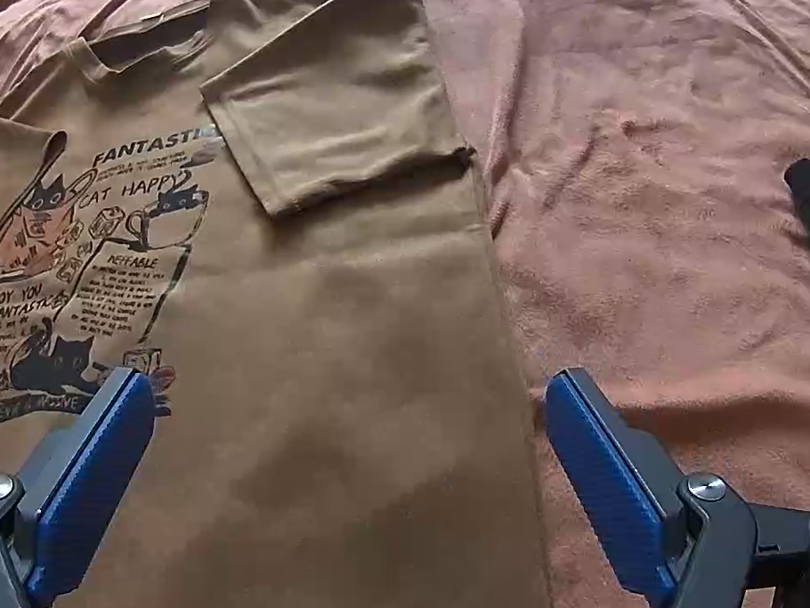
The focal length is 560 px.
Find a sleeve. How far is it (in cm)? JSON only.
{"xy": [338, 104], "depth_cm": 39.6}
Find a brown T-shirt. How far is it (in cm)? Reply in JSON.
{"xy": [230, 197], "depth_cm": 35.6}
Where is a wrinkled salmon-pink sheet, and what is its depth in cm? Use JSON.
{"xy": [640, 72], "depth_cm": 36.6}
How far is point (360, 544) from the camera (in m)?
0.21
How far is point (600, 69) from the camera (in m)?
0.38
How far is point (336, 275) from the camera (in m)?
0.31
